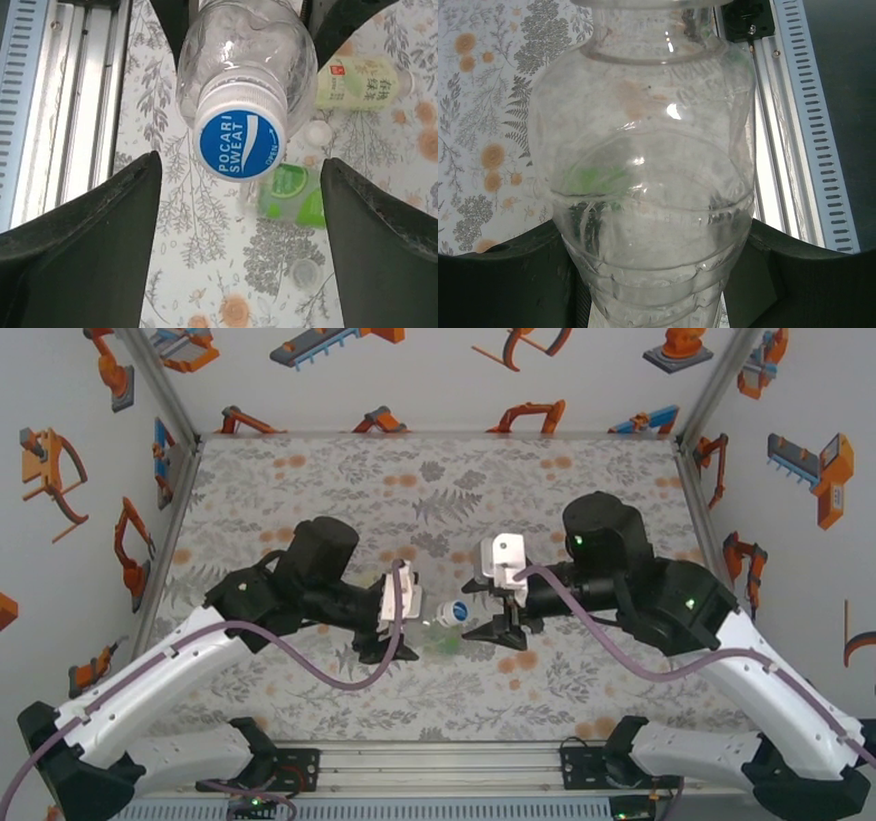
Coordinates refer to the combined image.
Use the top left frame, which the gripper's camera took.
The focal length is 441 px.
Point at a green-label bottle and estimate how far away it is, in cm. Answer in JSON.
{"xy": [291, 193], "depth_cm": 43.6}
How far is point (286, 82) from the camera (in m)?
0.165
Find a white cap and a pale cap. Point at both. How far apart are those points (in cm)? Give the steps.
White cap: pixel (319, 134), depth ≈ 51.8 cm
Pale cap: pixel (305, 273), depth ≈ 47.3 cm
Difference in the image plane ≈ 14.9 cm
Depth difference = 51.8 − 47.3 = 4.5 cm
Total distance = √(difference in the image plane² + depth difference²) = √(14.9² + 4.5²) = 15.6 cm
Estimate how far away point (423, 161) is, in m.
0.537
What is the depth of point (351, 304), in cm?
10.8
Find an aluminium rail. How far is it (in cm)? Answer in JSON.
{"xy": [55, 124], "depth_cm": 46.9}
